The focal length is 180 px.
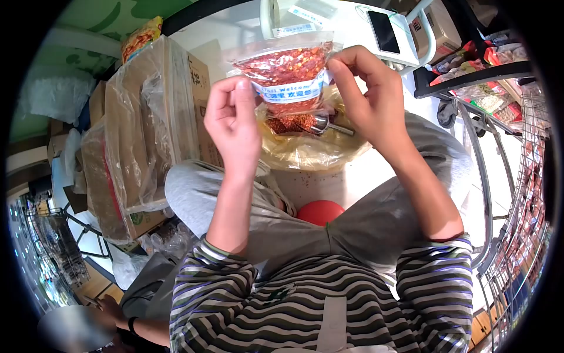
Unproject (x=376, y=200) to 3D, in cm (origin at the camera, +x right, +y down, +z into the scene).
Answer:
(21.5, 4.5, 36.2)

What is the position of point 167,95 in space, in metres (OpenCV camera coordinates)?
(-0.311, -0.234, 0.384)

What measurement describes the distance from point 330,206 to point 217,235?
21.69 inches

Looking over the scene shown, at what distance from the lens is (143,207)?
1.509 feet

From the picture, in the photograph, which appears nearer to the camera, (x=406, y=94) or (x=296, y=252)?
(x=296, y=252)

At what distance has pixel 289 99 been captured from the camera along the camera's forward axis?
0.192 meters

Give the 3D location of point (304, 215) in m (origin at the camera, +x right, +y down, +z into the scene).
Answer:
(0.106, 0.154, 0.802)

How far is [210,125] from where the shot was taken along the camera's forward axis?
0.193 m

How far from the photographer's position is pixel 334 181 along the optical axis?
2.319ft

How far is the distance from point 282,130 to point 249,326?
24.89 inches

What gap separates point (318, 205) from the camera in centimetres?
76.1

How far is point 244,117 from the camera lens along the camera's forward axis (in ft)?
0.607

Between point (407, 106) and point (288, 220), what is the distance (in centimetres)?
71.8

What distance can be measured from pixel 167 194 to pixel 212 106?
218 mm

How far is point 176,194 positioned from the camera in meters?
0.295

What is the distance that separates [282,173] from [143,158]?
23.15 inches

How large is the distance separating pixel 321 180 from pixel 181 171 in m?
0.537

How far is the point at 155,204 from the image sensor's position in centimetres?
44.9

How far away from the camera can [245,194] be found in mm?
253
